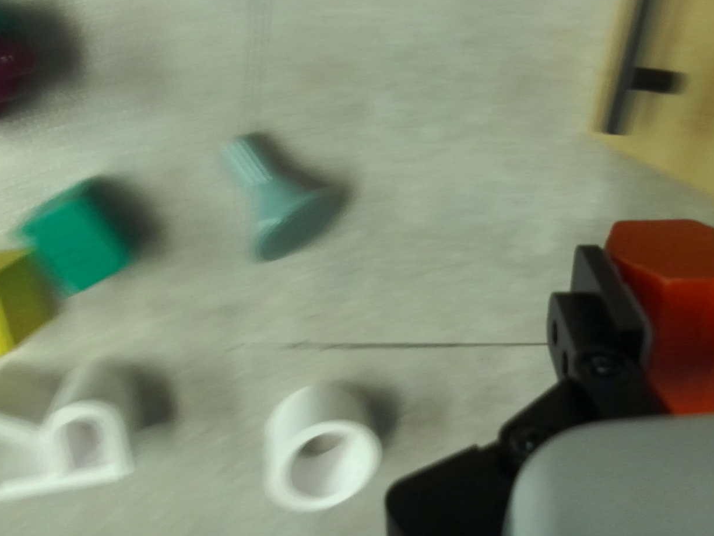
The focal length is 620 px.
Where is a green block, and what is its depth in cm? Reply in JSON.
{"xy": [72, 234], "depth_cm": 29.1}
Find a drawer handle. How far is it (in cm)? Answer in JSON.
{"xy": [639, 79], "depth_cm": 28.4}
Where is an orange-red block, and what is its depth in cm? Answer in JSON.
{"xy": [690, 268], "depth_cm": 14.7}
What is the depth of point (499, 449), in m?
0.10
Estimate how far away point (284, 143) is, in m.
0.33
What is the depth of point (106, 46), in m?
0.29
